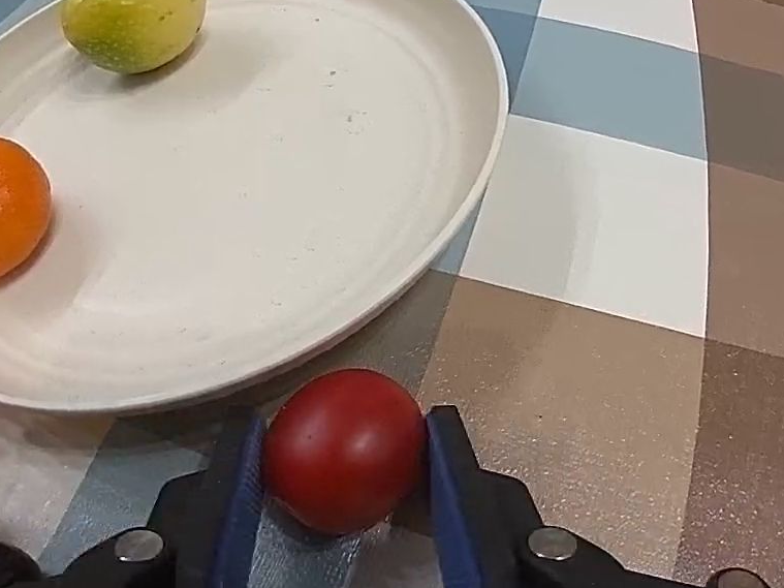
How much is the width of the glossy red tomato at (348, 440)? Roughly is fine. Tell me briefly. Close to 0.03 m.
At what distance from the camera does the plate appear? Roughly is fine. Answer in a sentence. It's 0.18 m away.
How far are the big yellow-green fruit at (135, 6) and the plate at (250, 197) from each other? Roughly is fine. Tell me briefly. About 0.08 m, straight-line.
